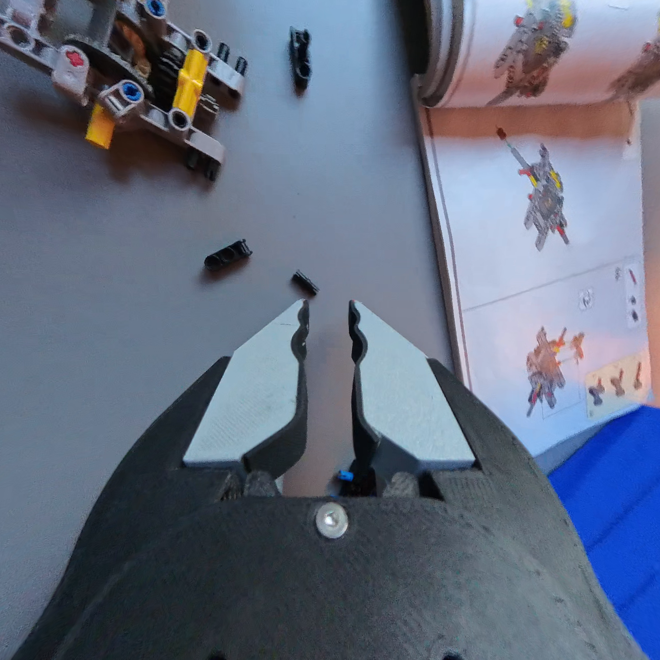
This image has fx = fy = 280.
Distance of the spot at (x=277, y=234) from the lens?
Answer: Around 5.8 inches
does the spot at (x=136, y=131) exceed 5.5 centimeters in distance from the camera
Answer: Yes
